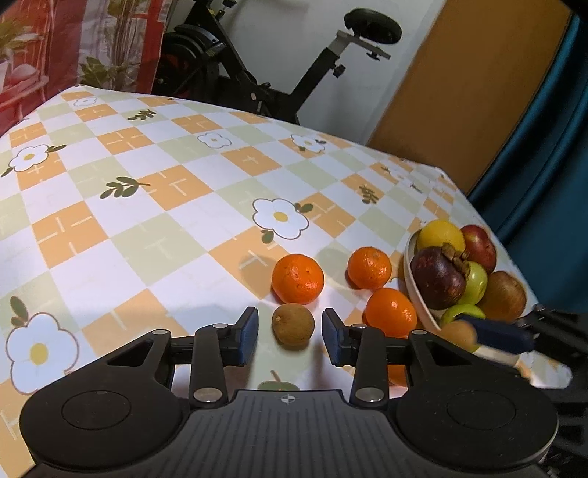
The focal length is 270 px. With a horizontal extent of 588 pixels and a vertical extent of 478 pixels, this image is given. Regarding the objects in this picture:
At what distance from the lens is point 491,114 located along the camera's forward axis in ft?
1.555

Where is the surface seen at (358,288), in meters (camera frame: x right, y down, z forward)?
(0.059, 0.033, 0.227)

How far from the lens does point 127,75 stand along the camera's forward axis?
70.3 centimetres

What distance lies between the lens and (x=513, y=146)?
1.598ft

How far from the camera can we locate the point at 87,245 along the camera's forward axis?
0.159m

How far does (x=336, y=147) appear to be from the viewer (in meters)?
0.430

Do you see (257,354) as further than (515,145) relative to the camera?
No

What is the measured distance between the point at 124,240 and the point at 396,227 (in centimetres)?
29.0

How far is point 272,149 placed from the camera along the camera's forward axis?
344 mm

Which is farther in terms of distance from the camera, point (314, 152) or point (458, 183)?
point (458, 183)

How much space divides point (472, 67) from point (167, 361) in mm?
737

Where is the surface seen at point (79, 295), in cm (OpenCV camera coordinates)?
(-13.2, 2.9, 13.5)

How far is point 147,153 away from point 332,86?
3.525 ft

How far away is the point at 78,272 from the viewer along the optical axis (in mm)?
145

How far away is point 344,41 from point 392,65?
0.340m

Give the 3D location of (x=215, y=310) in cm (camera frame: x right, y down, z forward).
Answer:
(-4.7, 3.9, 16.9)

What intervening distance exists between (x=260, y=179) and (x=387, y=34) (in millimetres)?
766

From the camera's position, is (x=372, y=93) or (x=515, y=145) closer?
(x=515, y=145)

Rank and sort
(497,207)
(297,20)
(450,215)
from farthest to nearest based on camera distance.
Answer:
(297,20) → (497,207) → (450,215)

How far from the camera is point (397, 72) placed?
94.0 centimetres

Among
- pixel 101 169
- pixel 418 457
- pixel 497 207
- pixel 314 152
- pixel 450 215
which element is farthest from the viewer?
pixel 497 207

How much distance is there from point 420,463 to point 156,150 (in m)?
0.317

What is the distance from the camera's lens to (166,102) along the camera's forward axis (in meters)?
0.356
